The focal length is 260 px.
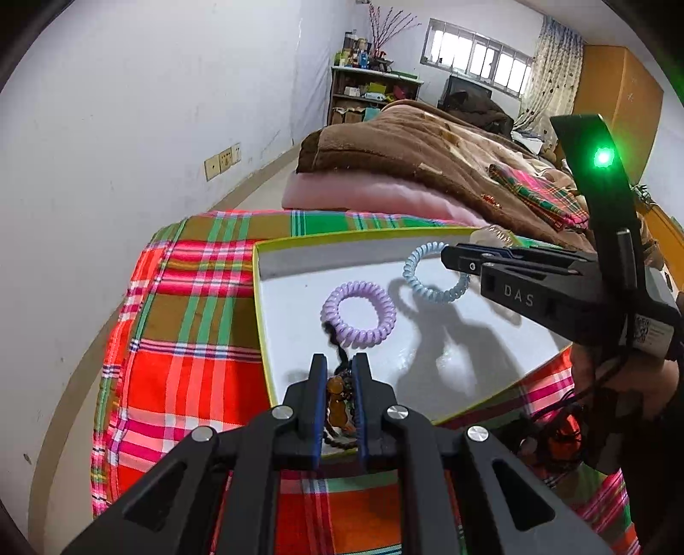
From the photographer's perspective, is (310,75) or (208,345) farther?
(310,75)

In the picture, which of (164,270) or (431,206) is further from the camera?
(431,206)

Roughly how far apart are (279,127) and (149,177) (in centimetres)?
91.5

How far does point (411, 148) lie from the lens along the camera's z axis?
1.377ft

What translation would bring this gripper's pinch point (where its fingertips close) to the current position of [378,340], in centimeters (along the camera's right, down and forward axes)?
(2.7, -0.3, 4.5)

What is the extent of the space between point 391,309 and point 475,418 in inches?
3.98

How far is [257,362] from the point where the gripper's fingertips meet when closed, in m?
0.060

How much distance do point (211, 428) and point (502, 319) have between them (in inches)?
9.21

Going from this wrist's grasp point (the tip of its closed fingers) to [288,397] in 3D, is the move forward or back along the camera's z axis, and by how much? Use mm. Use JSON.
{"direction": "back", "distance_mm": 40}

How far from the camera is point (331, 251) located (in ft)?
0.695

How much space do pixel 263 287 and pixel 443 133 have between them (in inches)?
29.55

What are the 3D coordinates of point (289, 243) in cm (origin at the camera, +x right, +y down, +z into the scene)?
(-3.7, -3.8, 19.6)

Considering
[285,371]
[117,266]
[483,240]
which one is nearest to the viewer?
[285,371]

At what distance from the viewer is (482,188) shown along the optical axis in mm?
489

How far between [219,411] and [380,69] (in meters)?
2.327

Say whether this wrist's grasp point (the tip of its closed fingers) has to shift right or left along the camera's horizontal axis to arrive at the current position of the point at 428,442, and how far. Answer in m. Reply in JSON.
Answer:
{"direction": "right", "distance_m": 0.027}

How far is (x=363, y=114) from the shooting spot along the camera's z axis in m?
1.794

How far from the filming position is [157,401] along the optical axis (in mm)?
126

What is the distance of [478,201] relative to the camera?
0.389 metres

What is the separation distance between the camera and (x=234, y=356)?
15.9 centimetres

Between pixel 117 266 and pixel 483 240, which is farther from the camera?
pixel 117 266

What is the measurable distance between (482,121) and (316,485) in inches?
94.04

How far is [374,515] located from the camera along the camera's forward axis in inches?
4.10

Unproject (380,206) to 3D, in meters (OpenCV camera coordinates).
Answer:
(0.067, -0.136, 0.391)

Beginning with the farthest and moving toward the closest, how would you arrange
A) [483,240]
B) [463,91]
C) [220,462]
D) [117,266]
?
1. [463,91]
2. [117,266]
3. [483,240]
4. [220,462]

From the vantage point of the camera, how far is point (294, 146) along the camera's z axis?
4.969 feet

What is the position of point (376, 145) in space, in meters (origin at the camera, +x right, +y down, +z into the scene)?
(0.065, -0.249, 0.390)
